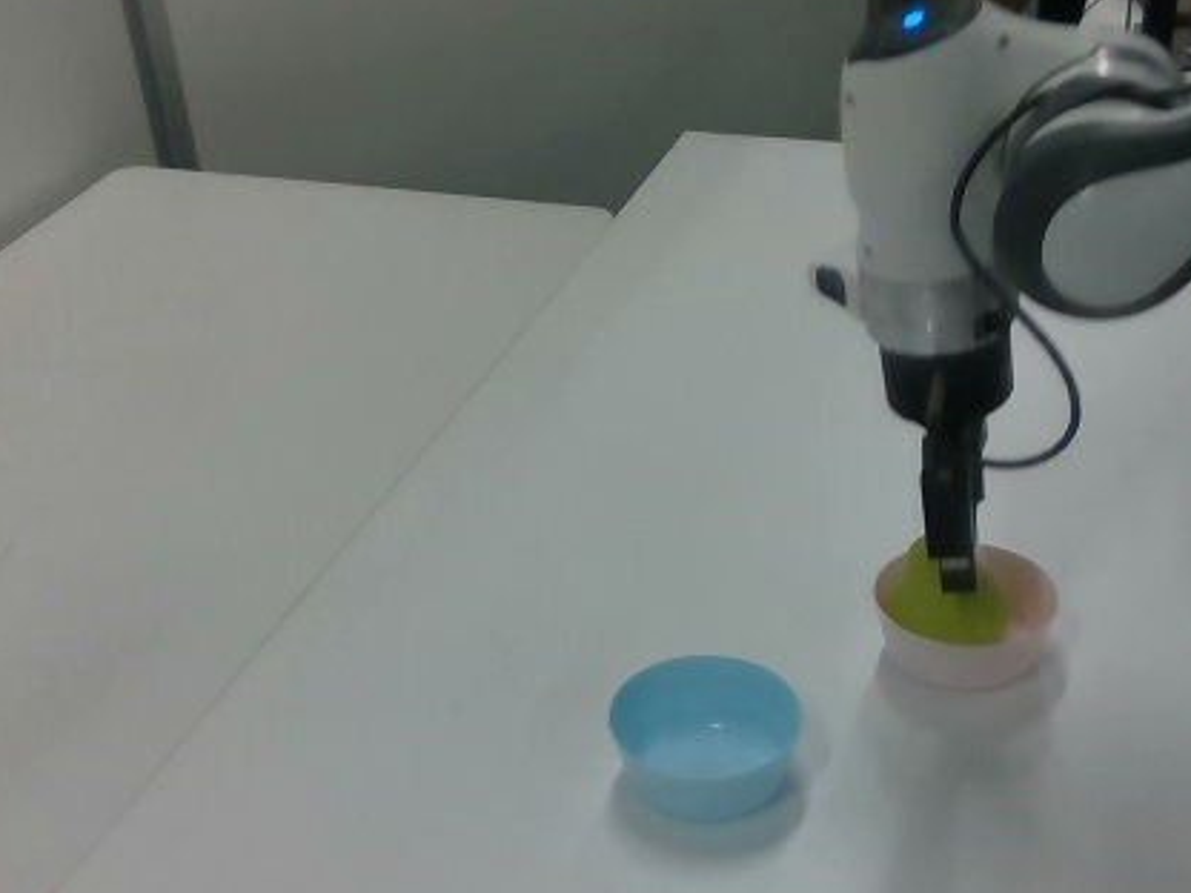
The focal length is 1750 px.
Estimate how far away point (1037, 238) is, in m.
0.823
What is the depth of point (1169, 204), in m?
0.800
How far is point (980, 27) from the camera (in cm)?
86.6
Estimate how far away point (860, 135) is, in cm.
90.0
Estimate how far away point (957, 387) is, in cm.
98.2
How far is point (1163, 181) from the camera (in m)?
0.797
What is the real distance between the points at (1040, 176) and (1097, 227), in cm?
3.7
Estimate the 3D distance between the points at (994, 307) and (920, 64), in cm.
14.9
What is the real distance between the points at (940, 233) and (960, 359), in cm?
8.6
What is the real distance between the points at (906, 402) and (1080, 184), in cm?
21.6
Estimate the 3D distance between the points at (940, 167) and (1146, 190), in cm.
12.5
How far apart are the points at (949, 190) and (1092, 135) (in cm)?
10.4
